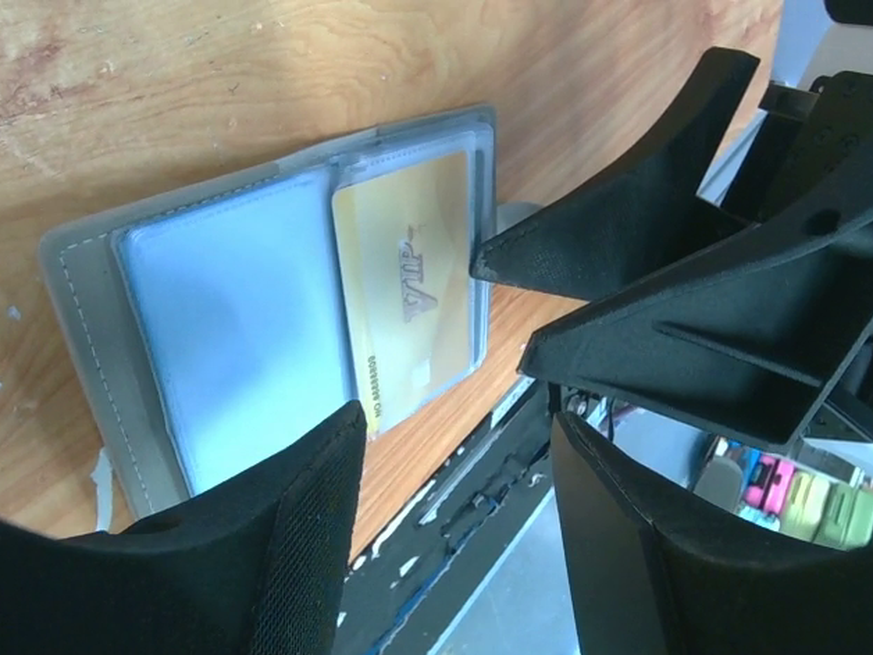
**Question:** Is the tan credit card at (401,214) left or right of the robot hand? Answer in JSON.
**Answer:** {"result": "left"}

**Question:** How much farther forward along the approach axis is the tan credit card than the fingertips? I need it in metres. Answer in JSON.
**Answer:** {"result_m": 0.063}

